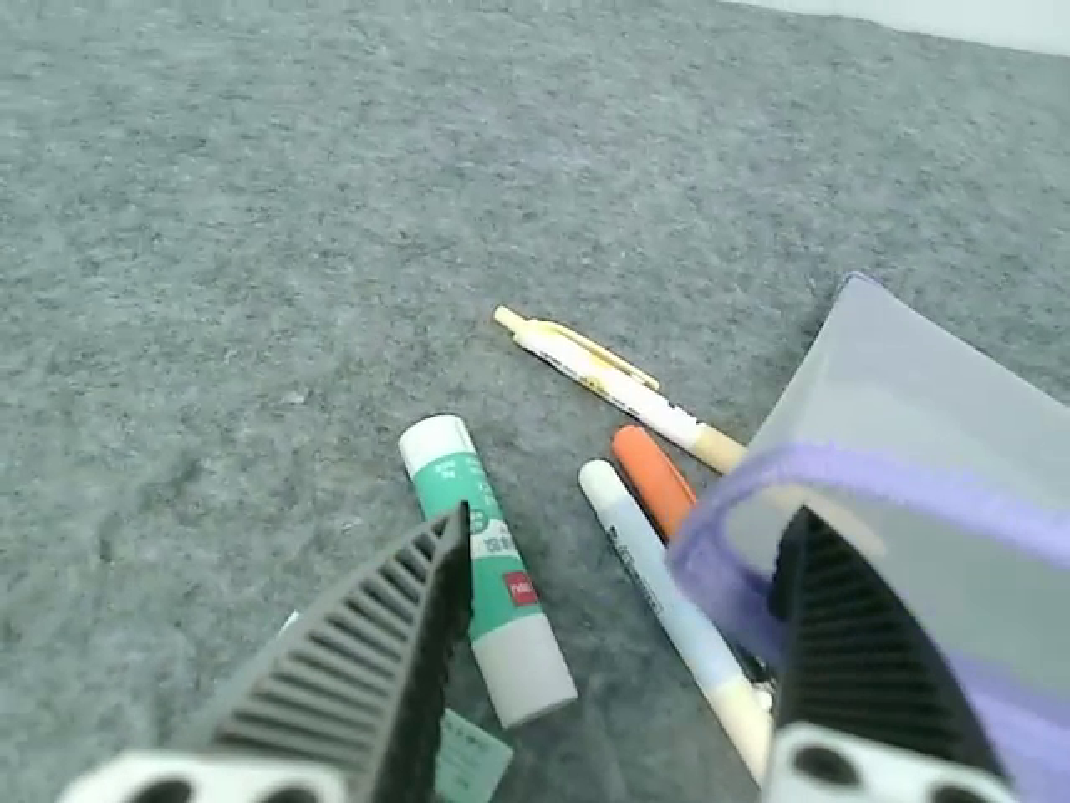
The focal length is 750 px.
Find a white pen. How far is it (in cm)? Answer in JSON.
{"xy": [662, 594], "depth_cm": 20.6}
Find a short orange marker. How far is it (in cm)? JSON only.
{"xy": [652, 477], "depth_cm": 22.5}
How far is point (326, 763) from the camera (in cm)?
7.1
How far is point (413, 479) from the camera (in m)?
0.206
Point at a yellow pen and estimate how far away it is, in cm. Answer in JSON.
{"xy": [606, 378], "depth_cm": 24.8}
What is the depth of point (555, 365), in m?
0.251
